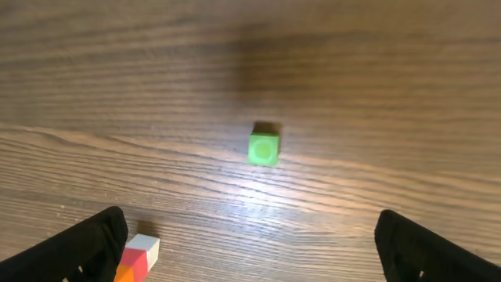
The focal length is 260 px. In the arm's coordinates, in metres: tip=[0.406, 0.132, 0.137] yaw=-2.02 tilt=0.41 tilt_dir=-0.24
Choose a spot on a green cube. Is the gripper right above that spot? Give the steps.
Green cube: pixel (263, 147)
Where the gripper would land: (264, 166)
Error right in the picture ≈ -0.001 m
Error up in the picture ≈ 0.016 m
Picture right, in the arm's axes = (cos(yaw), sin(yaw)) = (cos(-2.02), sin(-2.02)) = (-0.434, -0.901)
Picture up, in the arm's axes = (-sin(yaw), cos(yaw)) = (0.901, -0.434)
Move = error right · picture right + error up · picture up = -0.001 · (-0.434, -0.901) + 0.016 · (0.901, -0.434) = (0.015, -0.006) m
Target = tip + move = (0.406, 0.132) + (0.015, -0.006) = (0.421, 0.126) m
Distance to move = √(0.015² + (-0.006)²) = 0.016 m
Lined up (within 0.02 m)? 0.016 < 0.02, so yes
